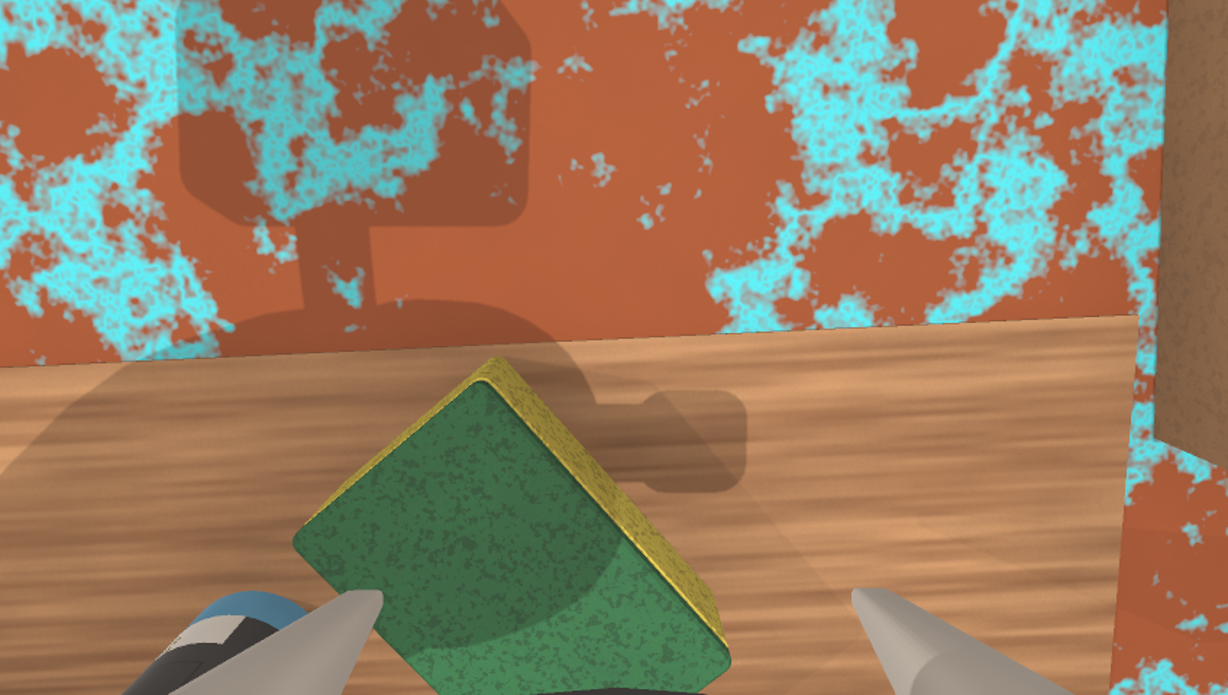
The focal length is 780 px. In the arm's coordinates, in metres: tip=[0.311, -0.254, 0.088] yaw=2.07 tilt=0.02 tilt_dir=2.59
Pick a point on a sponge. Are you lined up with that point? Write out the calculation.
Sponge: pixel (513, 556)
Spot straight below the gripper: (611, 423)
Error right in the image ≈ -0.026 m
Error up in the image ≈ -0.025 m
Image right, in the arm's axes = (cos(yaw), sin(yaw)) = (cos(2.07), sin(2.07)) = (-0.479, 0.878)
Image up, in the arm's axes = (-sin(yaw), cos(yaw)) = (-0.878, -0.479)
Move = error right × image right + error up × image up = -0.026 × (-0.479, 0.878) + (-0.025) × (-0.878, -0.479) = (0.034, -0.011) m
Target = tip + move = (0.311, -0.254) + (0.034, -0.011) = (0.345, -0.265) m
Length of the move = √(0.034² + (-0.011)²) = 0.036 m
Lined up (within 0.02 m)? 0.036 ≥ 0.02, so no
